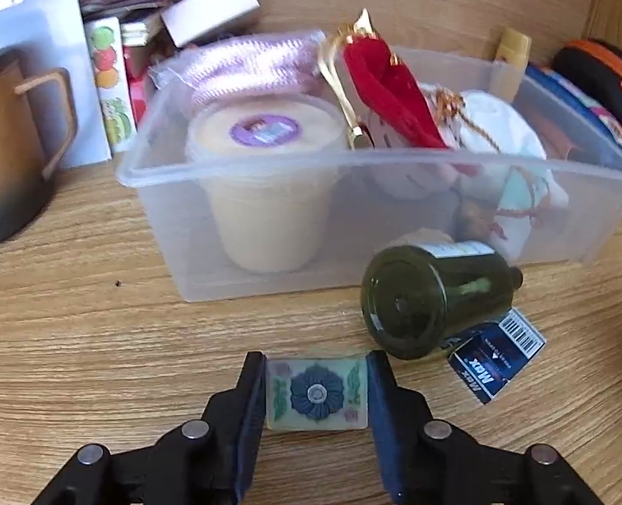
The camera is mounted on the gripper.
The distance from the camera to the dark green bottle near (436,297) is 4.2 inches.
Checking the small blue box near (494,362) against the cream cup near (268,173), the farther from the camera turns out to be the small blue box.
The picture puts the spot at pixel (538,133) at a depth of 8.7 inches.
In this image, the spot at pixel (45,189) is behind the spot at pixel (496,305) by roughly 2.8 inches.
